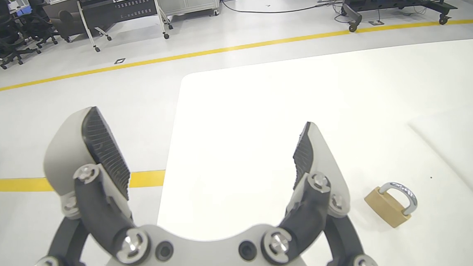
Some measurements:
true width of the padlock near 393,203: 0.045 meters
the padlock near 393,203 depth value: 0.218 meters
